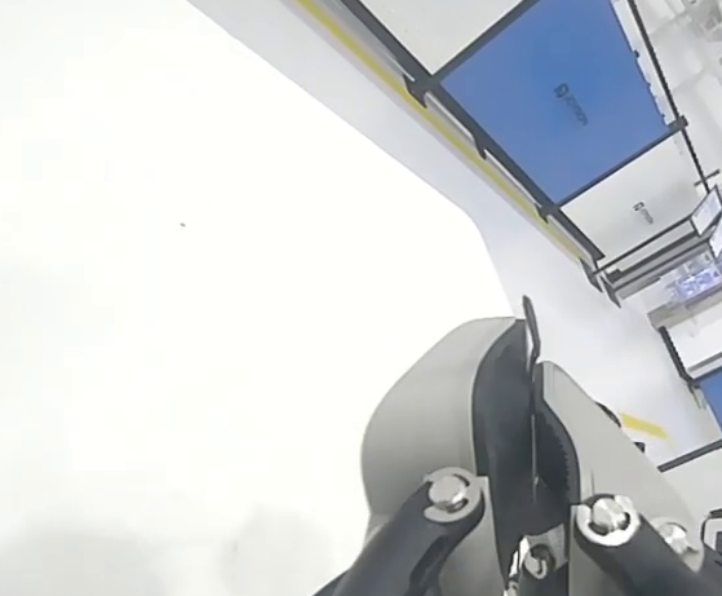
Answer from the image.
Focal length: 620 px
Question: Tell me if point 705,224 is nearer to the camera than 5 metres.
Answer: yep

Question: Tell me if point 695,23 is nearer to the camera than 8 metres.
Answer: yep

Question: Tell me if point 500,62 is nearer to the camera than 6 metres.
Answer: yep

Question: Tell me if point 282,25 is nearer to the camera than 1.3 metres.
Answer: nope

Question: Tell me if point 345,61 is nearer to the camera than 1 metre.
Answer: nope

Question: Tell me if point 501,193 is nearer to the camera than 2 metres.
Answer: nope

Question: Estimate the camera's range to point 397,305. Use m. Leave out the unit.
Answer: 0.50

